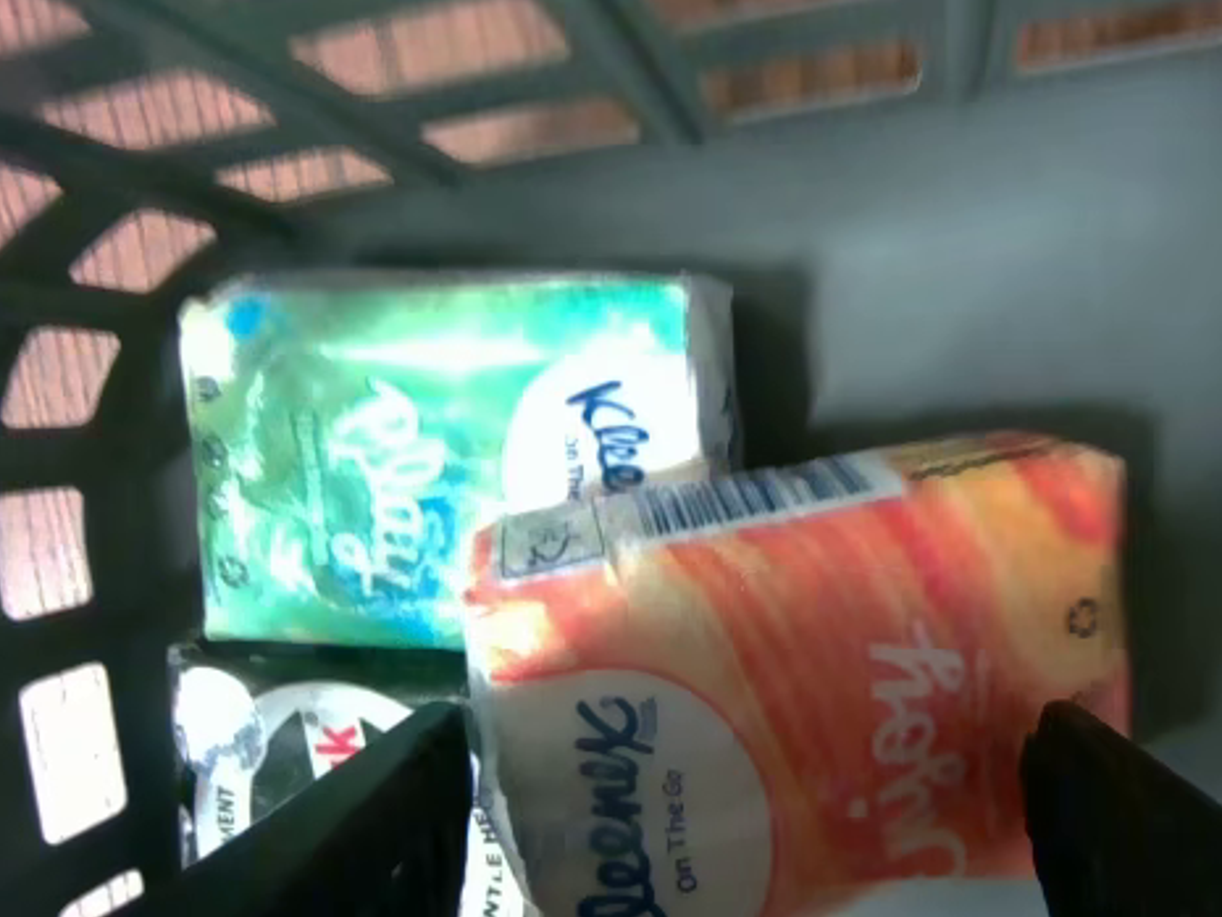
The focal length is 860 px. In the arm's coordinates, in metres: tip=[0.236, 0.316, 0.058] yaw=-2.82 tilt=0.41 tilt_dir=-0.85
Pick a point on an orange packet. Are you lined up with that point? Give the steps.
Orange packet: at (781, 642)
Where the gripper would land: (729, 753)
Error right in the image ≈ 0.006 m
Error up in the image ≈ 0.016 m
Image right, in the arm's axes = (cos(yaw), sin(yaw)) = (cos(-2.82), sin(-2.82)) = (-0.949, -0.316)
Image up, in the arm's axes = (-sin(yaw), cos(yaw)) = (0.316, -0.949)
Move = error right * image right + error up * image up = 0.006 * (-0.949, -0.316) + 0.016 * (0.316, -0.949) = (-0.001, -0.017) m
Goal = tip + move = (0.236, 0.316) + (-0.001, -0.017) = (0.235, 0.299) m
Distance to move = sqrt((-0.001)^2 + (-0.017)^2) = 0.017 m
Lined up (within 0.02 m)? 0.017 < 0.02, so yes
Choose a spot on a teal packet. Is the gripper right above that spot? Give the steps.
Teal packet: at (421, 400)
Where the gripper would land: (729, 753)
Error right in the image ≈ -0.043 m
Error up in the image ≈ 0.039 m
Image right, in the arm's axes = (cos(yaw), sin(yaw)) = (cos(-2.82), sin(-2.82)) = (-0.949, -0.316)
Image up, in the arm's axes = (-sin(yaw), cos(yaw)) = (0.316, -0.949)
Move = error right * image right + error up * image up = -0.043 * (-0.949, -0.316) + 0.039 * (0.316, -0.949) = (0.053, -0.023) m
Goal = tip + move = (0.236, 0.316) + (0.053, -0.023) = (0.289, 0.293) m
Distance to move = sqrt(0.053^2 + (-0.023)^2) = 0.058 m
Lined up (within 0.02 m)? 0.058 >= 0.02, so no
